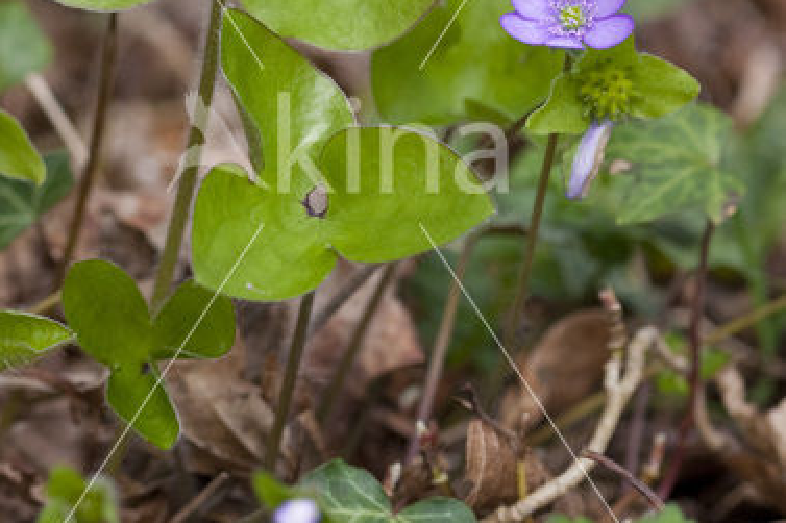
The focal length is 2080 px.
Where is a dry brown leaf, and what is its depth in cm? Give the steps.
Pixel: (559, 369)
Endpoints: (509, 428), (605, 313)
Apparent size = √((605 − 509)² + (428 − 313)²) = 150 px
Actual size ≈ 2.7 cm
Depth = focal length × actual size / apparent size = 2080 × 2.7 / 150 = 37.4 cm
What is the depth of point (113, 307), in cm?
31.0
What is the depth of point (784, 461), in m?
0.35
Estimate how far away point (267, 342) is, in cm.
37.1
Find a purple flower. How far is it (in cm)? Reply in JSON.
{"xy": [570, 1], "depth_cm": 31.9}
